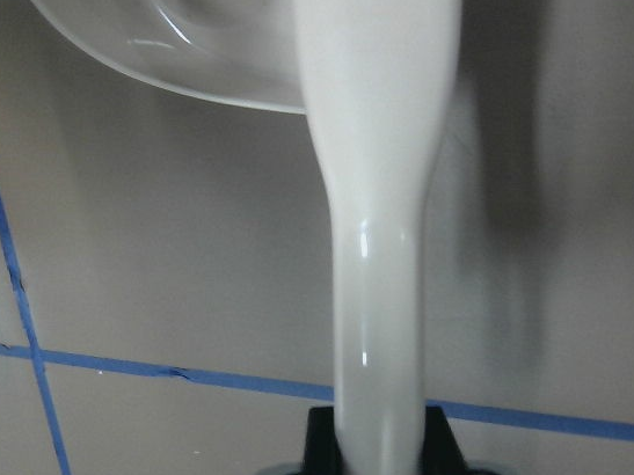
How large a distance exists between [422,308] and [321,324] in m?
0.161

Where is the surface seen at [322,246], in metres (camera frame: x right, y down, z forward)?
(0.003, 0.004, 0.274)

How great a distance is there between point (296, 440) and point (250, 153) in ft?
0.557

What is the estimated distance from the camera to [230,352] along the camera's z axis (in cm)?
31.6

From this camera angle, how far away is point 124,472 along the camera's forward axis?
1.247 feet

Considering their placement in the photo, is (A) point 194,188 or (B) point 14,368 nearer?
(A) point 194,188

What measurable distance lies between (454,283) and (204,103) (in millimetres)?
153

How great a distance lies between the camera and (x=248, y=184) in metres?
0.278

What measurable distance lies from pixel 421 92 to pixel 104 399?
328 millimetres

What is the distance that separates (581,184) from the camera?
0.222 meters

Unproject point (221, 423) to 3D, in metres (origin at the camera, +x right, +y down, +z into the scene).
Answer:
(-0.059, 0.115, 0.334)

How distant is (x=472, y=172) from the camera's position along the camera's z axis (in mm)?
236

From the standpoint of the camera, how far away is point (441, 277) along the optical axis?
0.257 meters

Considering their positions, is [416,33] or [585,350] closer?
[416,33]

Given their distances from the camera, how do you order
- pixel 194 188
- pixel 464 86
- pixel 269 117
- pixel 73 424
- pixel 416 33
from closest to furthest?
pixel 416 33, pixel 464 86, pixel 269 117, pixel 194 188, pixel 73 424

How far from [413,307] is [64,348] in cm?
31.0

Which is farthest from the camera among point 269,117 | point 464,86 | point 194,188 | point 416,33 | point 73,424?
point 73,424

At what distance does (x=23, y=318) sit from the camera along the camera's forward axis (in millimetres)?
370

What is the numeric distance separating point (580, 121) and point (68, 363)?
34.0 centimetres

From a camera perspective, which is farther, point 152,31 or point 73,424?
point 73,424

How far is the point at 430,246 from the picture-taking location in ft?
0.833

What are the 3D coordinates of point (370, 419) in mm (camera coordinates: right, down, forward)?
(13, 44, 129)

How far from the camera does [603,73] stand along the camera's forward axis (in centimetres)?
20.6
